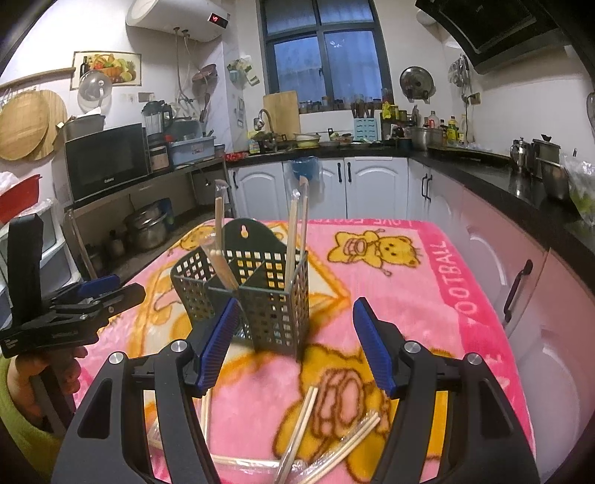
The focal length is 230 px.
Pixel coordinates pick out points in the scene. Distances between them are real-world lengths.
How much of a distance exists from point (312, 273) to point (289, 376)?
22.7 centimetres

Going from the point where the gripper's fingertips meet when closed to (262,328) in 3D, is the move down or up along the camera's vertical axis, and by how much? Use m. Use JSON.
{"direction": "down", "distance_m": 0.065}

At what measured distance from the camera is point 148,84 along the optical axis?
1065 millimetres

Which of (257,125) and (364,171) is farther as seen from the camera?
(257,125)

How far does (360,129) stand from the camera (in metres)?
1.655

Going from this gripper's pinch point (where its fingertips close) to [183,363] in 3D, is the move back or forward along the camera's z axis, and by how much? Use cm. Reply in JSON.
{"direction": "back", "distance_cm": 6.4}

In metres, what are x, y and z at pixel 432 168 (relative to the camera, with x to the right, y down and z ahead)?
(0.564, -0.313, 0.776)

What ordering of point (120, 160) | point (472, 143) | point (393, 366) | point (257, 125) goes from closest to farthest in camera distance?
point (393, 366), point (120, 160), point (472, 143), point (257, 125)

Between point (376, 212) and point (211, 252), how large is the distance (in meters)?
1.397

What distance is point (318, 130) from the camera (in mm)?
1773

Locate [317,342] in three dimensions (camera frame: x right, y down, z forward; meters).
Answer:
(0.029, 0.132, 0.286)

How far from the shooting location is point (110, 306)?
0.434ft

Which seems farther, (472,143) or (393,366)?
(472,143)

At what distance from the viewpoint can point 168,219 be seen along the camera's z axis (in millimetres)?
1192

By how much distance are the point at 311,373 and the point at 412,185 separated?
125.9 cm

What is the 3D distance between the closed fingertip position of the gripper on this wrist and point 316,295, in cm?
25.9

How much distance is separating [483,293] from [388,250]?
0.241 meters

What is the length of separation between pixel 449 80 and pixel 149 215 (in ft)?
7.711

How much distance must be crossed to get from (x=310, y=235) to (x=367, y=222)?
7.18 inches

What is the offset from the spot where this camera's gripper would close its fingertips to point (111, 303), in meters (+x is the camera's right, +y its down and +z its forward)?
(-0.147, 0.010, 0.004)

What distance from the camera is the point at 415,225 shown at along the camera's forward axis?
59.5 centimetres

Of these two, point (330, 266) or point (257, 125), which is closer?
point (330, 266)

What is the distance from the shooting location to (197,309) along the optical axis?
29.3cm

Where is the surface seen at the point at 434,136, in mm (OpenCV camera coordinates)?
(853, -658, 1093)

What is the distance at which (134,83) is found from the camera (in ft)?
3.128

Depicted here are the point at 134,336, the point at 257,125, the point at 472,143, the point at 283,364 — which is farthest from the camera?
the point at 257,125

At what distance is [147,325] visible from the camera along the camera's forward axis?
335 mm
